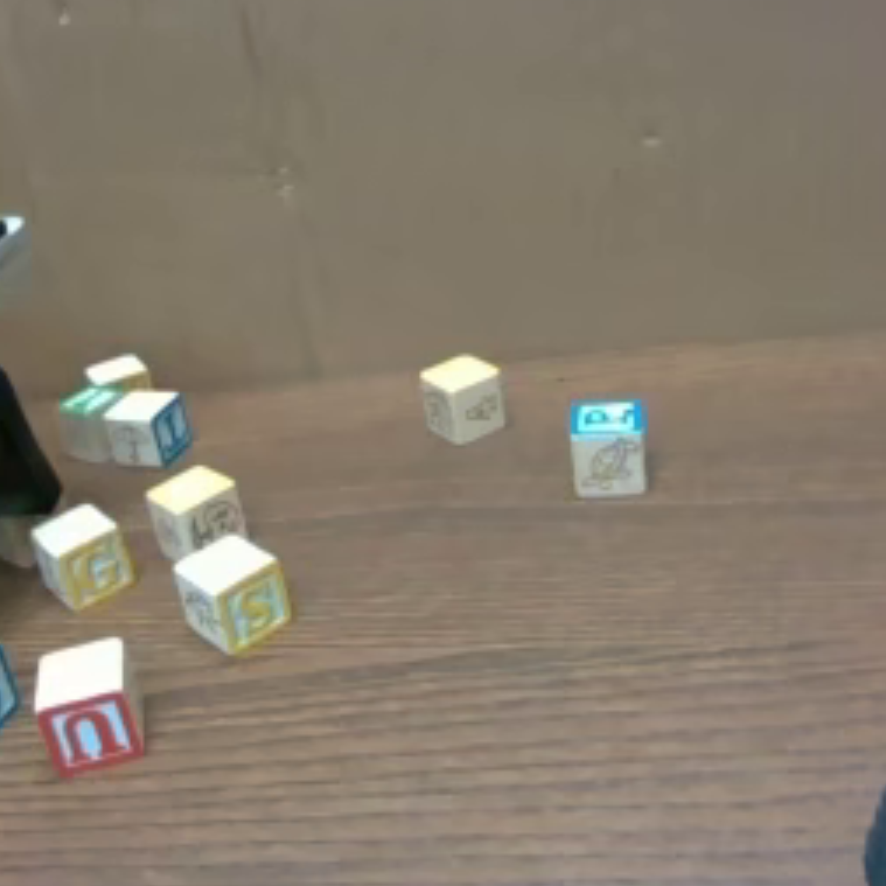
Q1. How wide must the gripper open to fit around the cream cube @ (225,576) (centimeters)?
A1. roughly 4.2 centimetres

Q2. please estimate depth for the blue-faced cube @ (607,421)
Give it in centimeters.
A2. roughly 48.0 centimetres

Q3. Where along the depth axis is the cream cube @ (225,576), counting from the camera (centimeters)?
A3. roughly 42.7 centimetres

